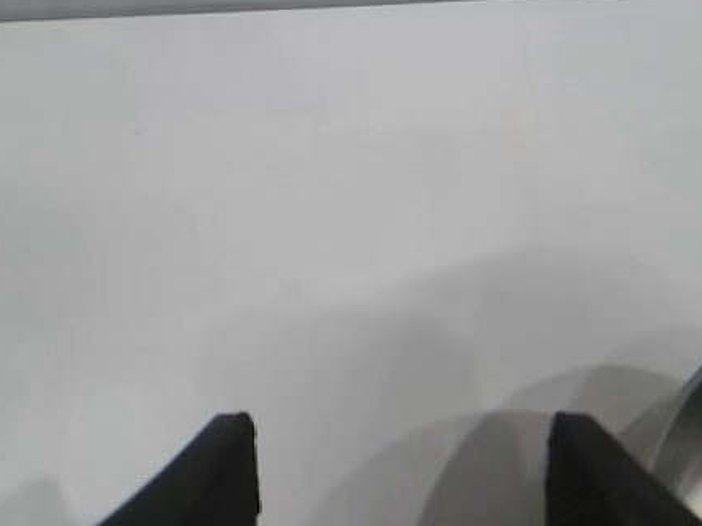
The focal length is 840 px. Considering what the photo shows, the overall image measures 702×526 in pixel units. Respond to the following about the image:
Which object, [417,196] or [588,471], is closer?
[588,471]

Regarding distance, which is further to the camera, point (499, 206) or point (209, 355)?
point (499, 206)

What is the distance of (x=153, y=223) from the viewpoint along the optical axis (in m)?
0.28

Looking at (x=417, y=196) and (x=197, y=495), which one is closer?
(x=197, y=495)

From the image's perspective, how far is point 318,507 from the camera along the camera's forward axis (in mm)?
260

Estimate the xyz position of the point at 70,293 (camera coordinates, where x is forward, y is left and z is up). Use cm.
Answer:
(25.7, 8.3, -0.9)

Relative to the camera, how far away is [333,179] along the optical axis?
31.4cm

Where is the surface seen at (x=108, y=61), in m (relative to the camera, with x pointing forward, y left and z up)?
(0.296, 0.082, 0.069)

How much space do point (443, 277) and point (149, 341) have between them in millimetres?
113

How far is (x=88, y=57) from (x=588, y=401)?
0.22 meters

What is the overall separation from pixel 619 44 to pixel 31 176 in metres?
0.29

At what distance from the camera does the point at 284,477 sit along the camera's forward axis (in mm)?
259

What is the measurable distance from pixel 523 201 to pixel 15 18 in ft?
0.66

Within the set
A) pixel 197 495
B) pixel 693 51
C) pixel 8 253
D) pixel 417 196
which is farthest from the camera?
pixel 693 51

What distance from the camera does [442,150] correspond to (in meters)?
0.34

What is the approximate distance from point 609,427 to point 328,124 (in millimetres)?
159

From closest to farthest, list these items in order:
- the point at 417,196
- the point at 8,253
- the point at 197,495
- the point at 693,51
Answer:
the point at 197,495, the point at 8,253, the point at 417,196, the point at 693,51

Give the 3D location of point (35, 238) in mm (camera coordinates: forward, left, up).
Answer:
(259, 94, 7)

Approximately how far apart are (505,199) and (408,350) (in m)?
0.09

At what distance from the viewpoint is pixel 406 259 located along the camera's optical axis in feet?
1.03

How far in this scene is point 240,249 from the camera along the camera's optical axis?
0.938 ft

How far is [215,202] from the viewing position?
0.29 meters

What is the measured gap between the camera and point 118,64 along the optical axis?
29.7 centimetres
